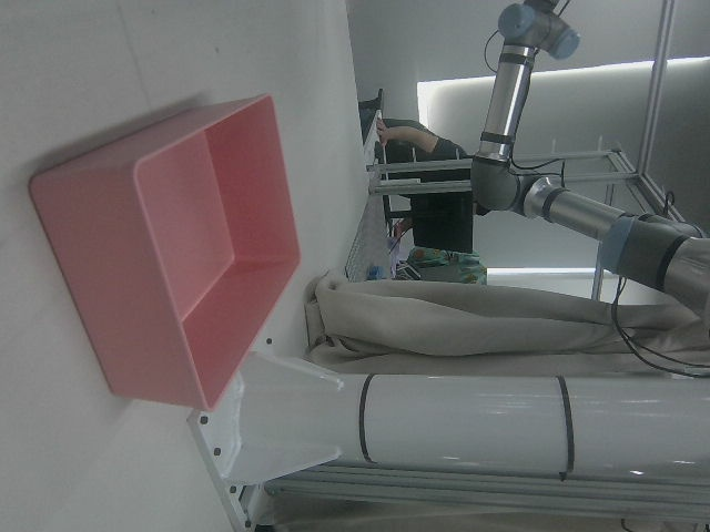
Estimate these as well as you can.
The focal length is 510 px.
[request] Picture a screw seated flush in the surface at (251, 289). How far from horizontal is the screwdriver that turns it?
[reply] 0°
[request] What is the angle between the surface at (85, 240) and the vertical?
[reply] 4°
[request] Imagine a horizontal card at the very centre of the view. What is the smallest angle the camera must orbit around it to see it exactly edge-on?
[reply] 12°
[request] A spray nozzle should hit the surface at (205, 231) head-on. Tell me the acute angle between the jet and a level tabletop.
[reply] 89°
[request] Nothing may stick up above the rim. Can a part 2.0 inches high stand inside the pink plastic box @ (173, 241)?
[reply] yes
